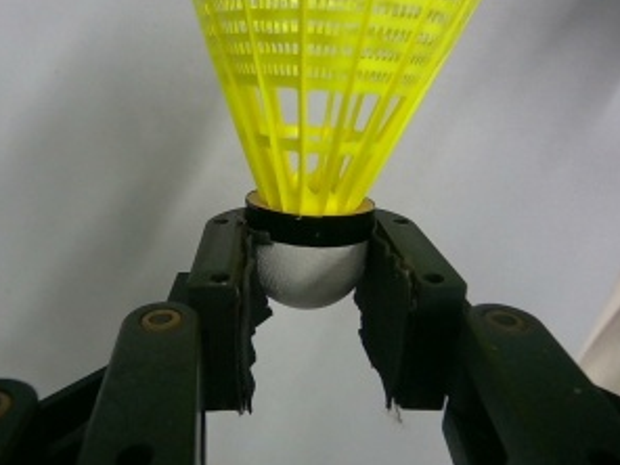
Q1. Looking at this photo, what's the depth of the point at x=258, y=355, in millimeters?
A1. It's about 188 millimeters away.

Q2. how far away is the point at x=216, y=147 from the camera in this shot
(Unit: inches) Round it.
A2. About 7 inches from the camera.

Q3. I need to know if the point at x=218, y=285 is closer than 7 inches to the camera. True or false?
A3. True

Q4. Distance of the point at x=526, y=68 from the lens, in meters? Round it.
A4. 0.22 meters from the camera.

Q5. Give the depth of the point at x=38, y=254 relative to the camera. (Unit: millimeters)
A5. I'd estimate 164 millimeters.

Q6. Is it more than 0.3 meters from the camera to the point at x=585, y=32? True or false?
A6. False

